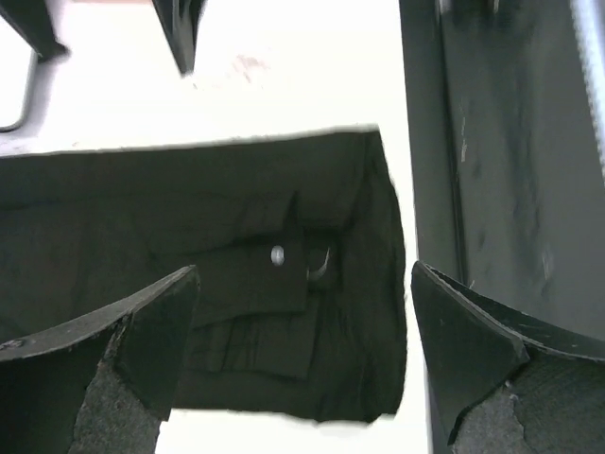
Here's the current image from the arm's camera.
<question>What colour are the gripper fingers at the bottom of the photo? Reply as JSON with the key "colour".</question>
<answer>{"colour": "black"}</answer>
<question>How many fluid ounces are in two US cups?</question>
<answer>16 fluid ounces</answer>
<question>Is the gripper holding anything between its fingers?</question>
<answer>No, its fingers are apart and nothing is gripped between them.</answer>
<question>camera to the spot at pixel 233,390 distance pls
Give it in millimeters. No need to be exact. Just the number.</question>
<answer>328</answer>
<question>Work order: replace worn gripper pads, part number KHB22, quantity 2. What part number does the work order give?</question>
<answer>KHB22</answer>
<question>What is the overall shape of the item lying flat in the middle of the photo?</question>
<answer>It is roughly rectangular.</answer>
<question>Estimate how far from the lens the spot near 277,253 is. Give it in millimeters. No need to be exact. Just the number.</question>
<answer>333</answer>
